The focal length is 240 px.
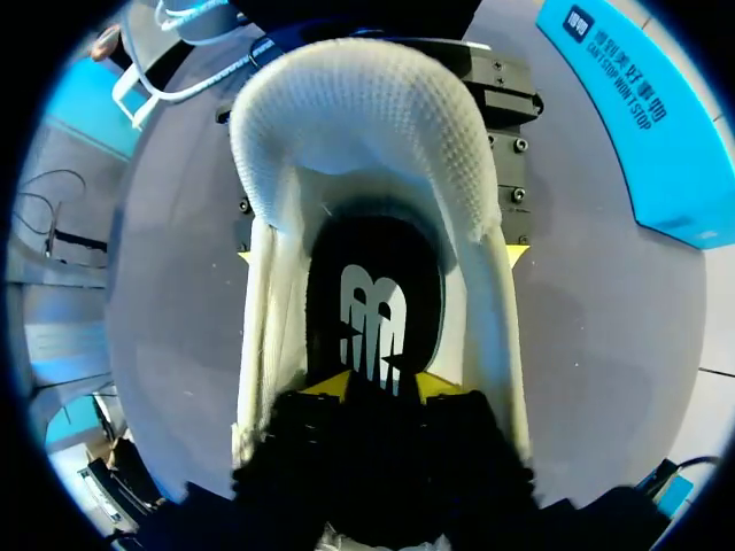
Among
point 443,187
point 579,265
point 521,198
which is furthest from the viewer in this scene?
point 579,265

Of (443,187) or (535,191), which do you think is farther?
(535,191)

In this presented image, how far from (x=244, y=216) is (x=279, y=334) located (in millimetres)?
52

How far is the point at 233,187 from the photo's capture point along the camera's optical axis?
0.490 ft

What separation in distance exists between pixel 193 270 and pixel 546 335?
262 mm

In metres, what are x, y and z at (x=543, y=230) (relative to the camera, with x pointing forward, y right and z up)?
(0.134, 0.107, 0.035)

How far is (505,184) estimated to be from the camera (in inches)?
2.99

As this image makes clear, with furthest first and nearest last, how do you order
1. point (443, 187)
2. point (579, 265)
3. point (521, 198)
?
point (579, 265), point (521, 198), point (443, 187)

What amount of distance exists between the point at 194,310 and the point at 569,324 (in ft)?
0.910

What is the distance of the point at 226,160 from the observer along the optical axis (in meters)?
0.152

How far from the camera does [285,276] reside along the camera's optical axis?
0.220 ft

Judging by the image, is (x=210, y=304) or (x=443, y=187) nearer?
(x=443, y=187)

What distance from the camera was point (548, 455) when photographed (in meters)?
0.124

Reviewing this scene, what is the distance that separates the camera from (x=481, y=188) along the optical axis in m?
0.053

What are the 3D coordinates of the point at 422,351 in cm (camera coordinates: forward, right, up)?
(9.5, 1.5, -2.8)

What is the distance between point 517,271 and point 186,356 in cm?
25.9

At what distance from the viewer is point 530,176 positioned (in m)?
0.136

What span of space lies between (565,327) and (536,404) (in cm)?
5.7

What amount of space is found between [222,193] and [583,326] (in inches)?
11.45

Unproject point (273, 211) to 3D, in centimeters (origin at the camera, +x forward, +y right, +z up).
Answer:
(6.1, -3.1, 2.0)

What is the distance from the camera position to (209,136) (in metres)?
0.156

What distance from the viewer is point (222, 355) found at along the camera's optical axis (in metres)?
0.144

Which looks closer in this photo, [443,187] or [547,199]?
[443,187]
